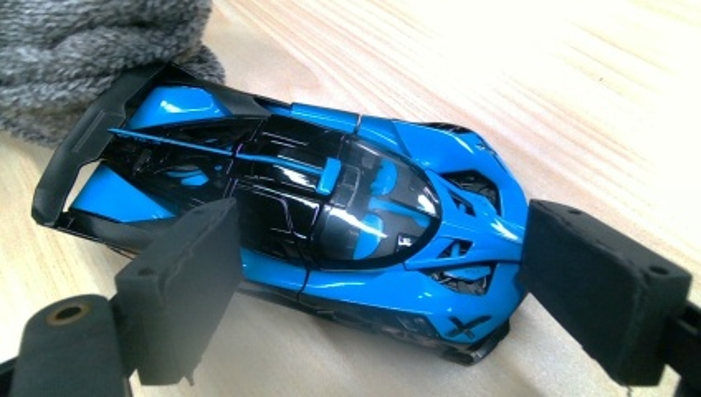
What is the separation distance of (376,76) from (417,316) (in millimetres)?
111

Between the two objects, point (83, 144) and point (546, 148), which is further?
point (546, 148)

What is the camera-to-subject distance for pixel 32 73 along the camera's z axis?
119 mm

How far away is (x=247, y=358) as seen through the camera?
0.358ft

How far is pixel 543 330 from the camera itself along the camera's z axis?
0.106 metres

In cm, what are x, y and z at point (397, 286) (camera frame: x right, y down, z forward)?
(1.2, 2.2, 9.1)

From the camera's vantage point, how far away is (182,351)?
0.199ft

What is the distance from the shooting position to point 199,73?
0.445ft

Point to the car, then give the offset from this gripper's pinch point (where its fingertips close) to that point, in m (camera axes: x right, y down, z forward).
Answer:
(331, 217), offset (-0.014, -0.003, -0.018)

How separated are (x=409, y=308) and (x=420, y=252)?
0.015 meters

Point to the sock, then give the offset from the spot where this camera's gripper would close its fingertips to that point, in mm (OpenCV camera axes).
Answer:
(85, 57), offset (-95, -55, 4)

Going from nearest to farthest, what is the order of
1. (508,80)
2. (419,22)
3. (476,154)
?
(476,154), (508,80), (419,22)

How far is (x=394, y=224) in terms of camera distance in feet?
0.314

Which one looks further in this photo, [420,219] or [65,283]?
[65,283]

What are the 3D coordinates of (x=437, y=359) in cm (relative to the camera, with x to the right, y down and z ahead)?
(2.6, 4.7, 10.5)

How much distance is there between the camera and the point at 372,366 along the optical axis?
10.5cm

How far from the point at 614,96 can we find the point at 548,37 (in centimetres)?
4.2

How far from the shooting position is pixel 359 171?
0.332ft

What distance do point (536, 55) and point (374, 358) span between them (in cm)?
14.6
